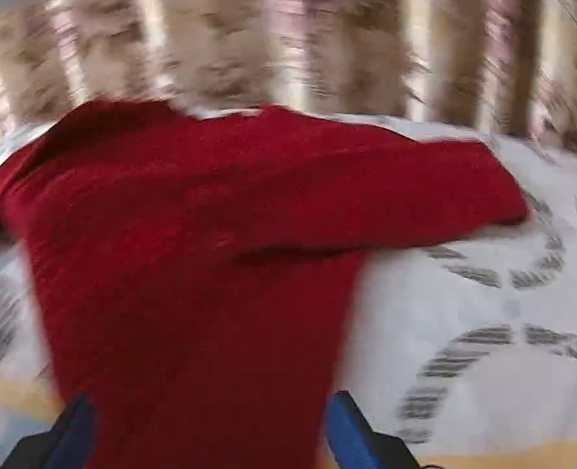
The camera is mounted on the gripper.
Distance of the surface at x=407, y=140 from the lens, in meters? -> Depth: 0.411m.
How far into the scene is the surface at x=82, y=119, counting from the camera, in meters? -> 0.418m.
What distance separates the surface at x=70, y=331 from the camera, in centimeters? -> Somewhere near 19.3cm.
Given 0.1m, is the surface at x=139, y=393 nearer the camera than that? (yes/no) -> No.
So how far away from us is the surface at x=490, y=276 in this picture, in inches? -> I'd say 10.4in.
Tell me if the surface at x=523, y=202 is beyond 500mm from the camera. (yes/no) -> No.
